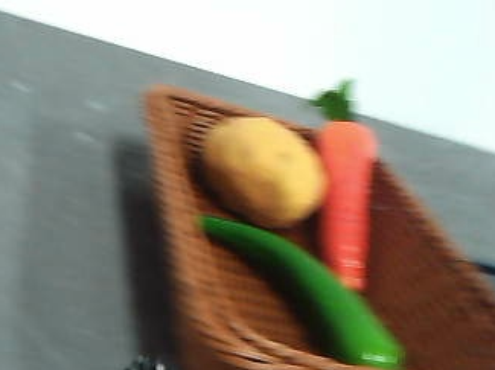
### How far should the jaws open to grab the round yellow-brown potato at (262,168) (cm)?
About 8.7 cm across.

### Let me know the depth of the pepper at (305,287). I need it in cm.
Approximately 37.4 cm.

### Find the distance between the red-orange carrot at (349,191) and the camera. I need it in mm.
It's 453 mm away.

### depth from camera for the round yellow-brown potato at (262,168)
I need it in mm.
Looks like 431 mm.

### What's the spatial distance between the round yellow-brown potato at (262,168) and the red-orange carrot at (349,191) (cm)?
roughly 6.5 cm

